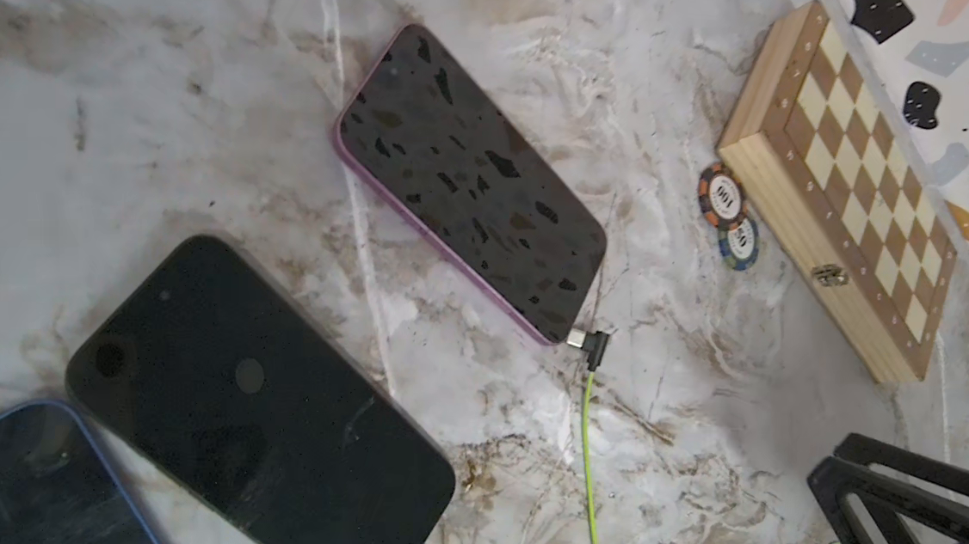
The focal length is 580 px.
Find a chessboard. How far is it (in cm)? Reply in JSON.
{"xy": [811, 148], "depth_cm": 36.5}
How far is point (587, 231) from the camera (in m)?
0.297
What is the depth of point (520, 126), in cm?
29.1
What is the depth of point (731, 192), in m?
0.365
